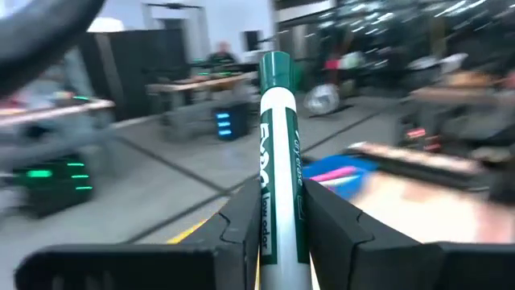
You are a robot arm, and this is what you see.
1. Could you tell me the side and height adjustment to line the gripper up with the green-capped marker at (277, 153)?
0.1 in to the left and 0.7 in up should do it.
